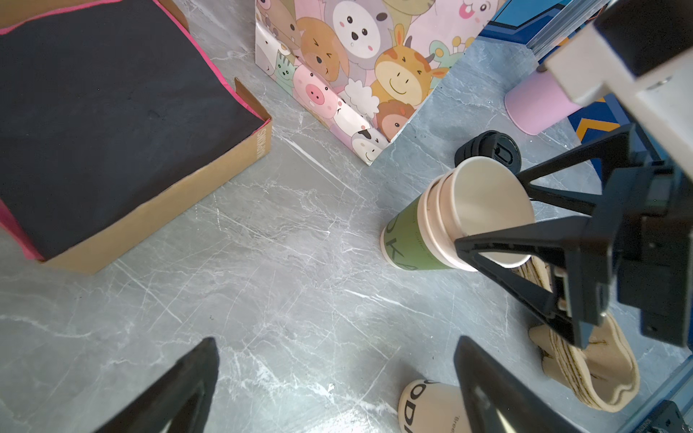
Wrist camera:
- Alignment to the black napkin near (105, 112), two components please: lateral and vertical.
- 21 cm left and 7 cm up
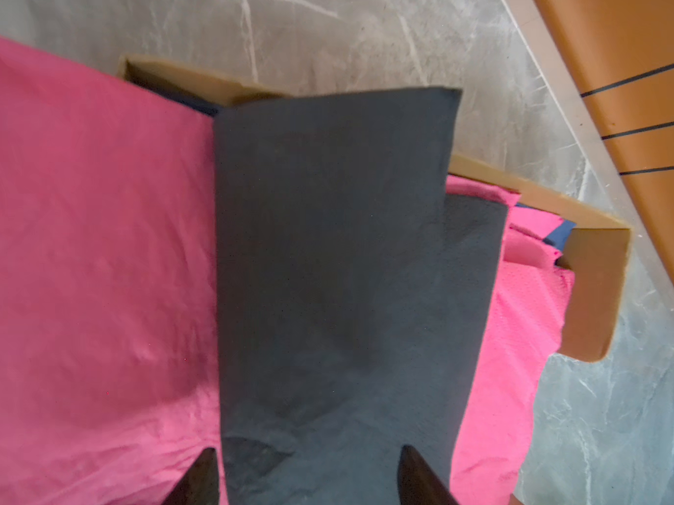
- Alignment to the black napkin near (335, 294), two components please: lateral and vertical.
- 1 cm right and 4 cm up
